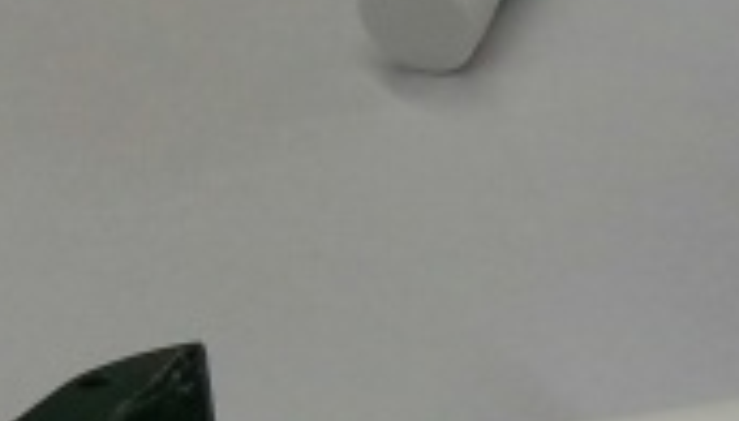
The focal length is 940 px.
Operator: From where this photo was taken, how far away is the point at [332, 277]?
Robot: Its depth is about 17.5cm.
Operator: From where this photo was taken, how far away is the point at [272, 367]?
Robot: Its depth is about 16.5cm.
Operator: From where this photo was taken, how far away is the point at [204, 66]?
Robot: Its depth is about 23.0cm.
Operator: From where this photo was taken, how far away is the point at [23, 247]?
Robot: Its depth is about 20.4cm.
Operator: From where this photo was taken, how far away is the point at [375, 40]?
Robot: Its depth is about 20.6cm.
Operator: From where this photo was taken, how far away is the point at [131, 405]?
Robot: Its depth is about 8.2cm.
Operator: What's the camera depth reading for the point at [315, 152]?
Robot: Depth: 19.9cm.
